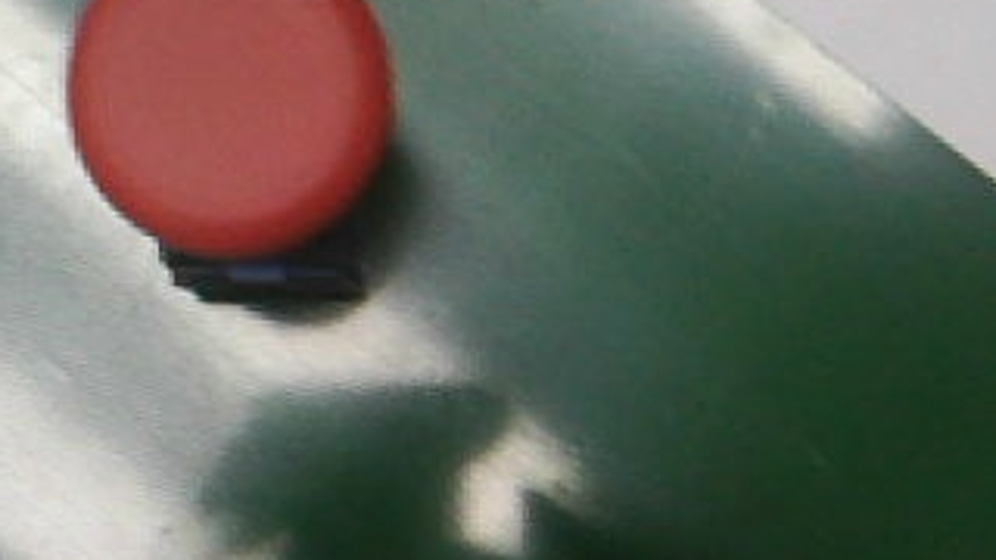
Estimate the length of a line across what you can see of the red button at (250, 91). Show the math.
Real size ≈ 3.7 cm
Endpoints: (70, 91), (390, 91)
Size in pixels = 390 - 70 = 320 px
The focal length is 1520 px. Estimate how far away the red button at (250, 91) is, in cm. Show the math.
Depth = focal length · real size / size in pixels = 1520 · 3.7 / 320 = 17.6 cm
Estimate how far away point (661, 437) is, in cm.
23.7
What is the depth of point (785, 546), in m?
0.24
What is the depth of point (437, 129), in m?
0.24
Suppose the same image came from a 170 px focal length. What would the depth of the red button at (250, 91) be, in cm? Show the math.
Depth = focal length · real size / size in pixels = 170 · 3.7 / 320 = 2.0 cm
